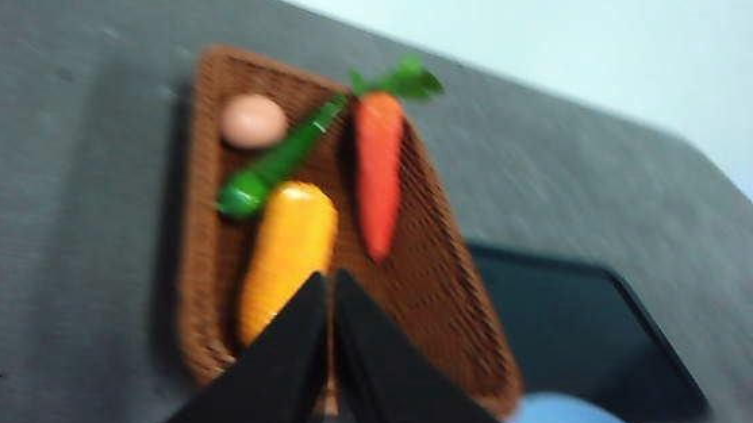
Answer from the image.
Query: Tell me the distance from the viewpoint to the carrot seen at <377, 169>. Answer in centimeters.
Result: approximately 48.0 cm
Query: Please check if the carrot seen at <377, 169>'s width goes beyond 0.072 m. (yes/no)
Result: no
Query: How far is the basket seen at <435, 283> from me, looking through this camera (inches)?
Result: approximately 16.5 in
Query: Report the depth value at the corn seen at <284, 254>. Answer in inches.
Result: approximately 14.0 in
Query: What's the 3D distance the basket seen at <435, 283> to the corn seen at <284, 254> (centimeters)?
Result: approximately 12.1 cm
